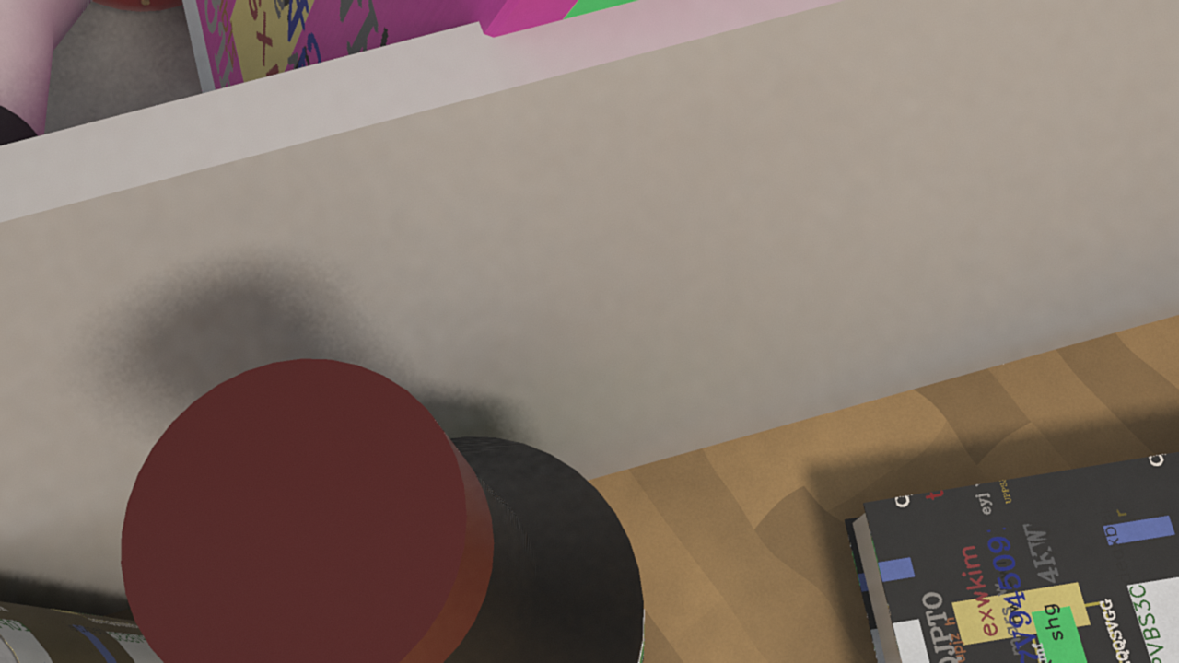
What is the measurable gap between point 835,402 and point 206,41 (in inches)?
7.84

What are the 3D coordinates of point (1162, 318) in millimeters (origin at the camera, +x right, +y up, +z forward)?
(180, 4, 329)

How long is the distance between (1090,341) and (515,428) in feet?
0.640

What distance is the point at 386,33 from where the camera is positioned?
0.143m

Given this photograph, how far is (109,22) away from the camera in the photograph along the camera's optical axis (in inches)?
15.15

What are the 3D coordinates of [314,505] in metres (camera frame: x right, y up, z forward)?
(-0.024, -0.015, 0.090)

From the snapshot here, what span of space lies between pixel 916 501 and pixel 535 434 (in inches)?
4.32

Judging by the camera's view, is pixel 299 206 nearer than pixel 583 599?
Yes

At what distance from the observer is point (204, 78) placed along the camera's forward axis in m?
0.239

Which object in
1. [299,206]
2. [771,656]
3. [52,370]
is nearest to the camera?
[299,206]

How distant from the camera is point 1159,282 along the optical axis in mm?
283

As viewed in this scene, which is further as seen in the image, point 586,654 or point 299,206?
point 586,654

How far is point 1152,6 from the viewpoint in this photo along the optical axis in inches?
5.44

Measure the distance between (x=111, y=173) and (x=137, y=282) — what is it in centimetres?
2.2

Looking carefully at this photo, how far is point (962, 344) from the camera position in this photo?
0.949ft

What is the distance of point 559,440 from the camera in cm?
26.8

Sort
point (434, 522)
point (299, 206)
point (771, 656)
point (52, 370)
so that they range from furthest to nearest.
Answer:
point (771, 656) > point (52, 370) > point (299, 206) > point (434, 522)

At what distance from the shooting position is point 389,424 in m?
0.092

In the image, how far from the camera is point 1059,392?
1.066ft

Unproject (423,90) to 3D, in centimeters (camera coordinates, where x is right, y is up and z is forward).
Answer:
(-1.8, 2.7, 11.6)

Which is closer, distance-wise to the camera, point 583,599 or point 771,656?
point 583,599

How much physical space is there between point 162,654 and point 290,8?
0.403ft

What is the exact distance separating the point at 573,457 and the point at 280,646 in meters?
0.204
